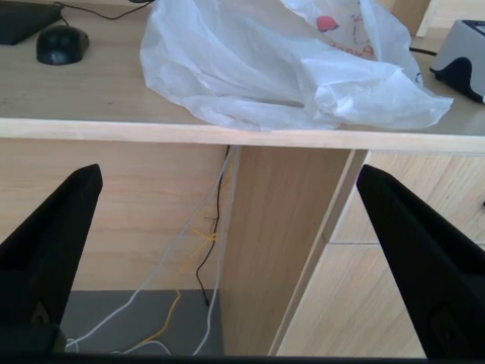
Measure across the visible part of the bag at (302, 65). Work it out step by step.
True size ≈ 28.2 cm
Endpoints: (141, 65), (417, 65)
Apparent size = 417 - 141 = 276 px
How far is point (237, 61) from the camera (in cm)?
27.3
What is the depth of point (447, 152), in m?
0.322
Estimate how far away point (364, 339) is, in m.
0.555
